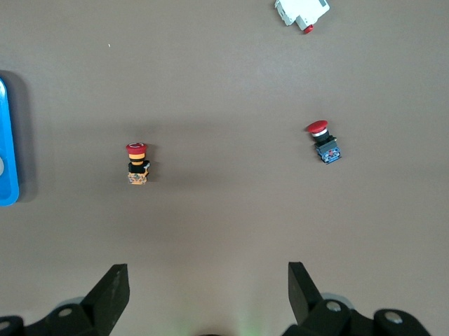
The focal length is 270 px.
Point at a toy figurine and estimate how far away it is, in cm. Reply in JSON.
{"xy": [137, 167], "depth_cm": 52.2}
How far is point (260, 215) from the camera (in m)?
0.575
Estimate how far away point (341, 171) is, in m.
0.545
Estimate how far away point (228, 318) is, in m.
0.653
